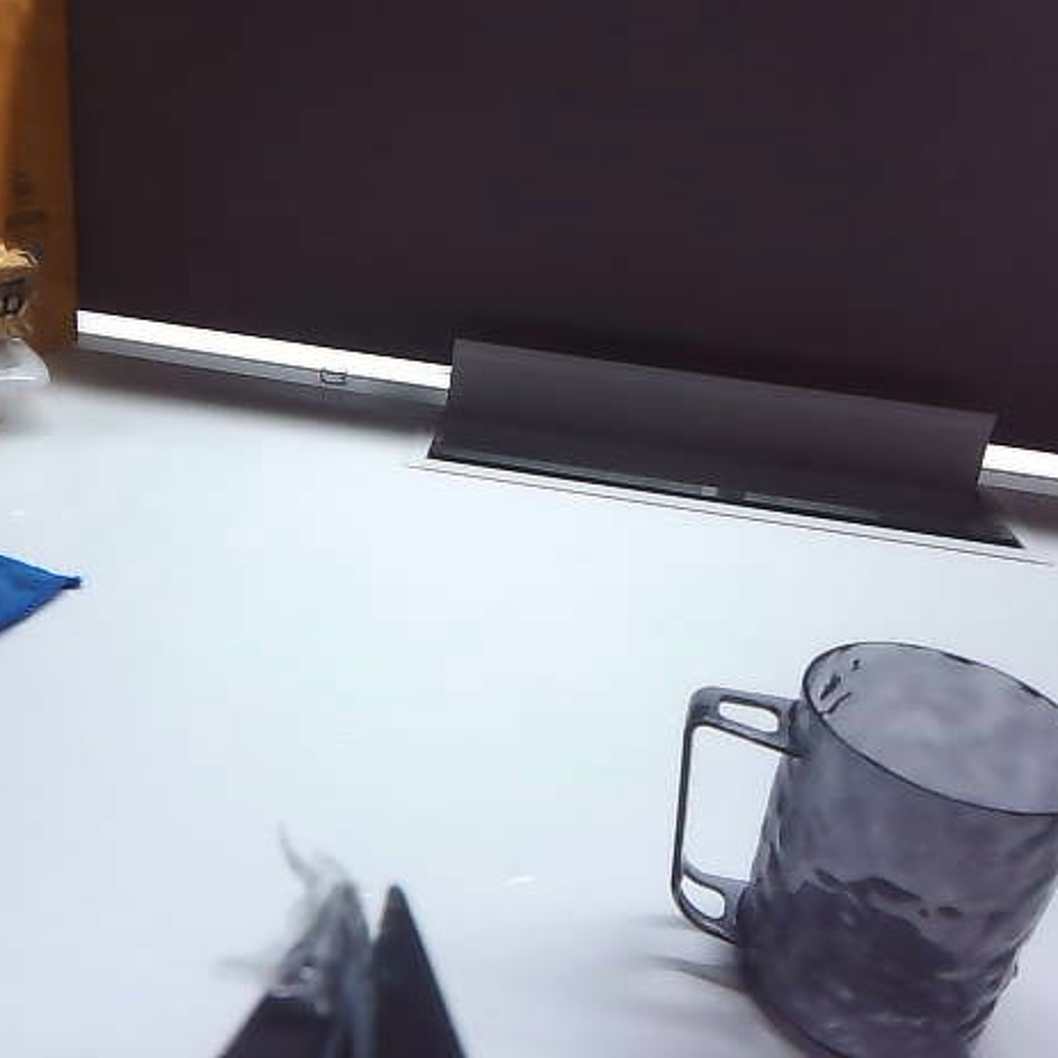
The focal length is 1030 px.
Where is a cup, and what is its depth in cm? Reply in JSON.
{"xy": [906, 855], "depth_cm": 25.6}
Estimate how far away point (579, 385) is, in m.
0.72
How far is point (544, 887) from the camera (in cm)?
33.9
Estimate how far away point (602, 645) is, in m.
0.48
